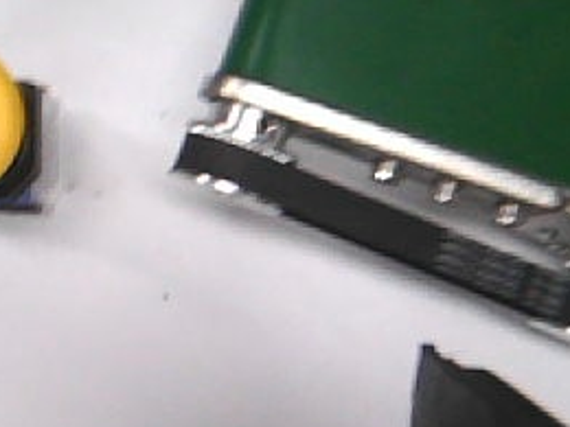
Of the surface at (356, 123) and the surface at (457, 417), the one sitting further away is the surface at (356, 123).
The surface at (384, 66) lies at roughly 9.6in from the camera.
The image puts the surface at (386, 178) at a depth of 9.9in.
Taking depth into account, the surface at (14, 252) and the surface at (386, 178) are 4.7in apart.
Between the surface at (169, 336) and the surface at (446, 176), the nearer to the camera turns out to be the surface at (446, 176).
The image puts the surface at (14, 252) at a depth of 12.1in.
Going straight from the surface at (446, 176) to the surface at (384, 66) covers 1.1in.
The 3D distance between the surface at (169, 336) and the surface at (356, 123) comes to 3.9in.
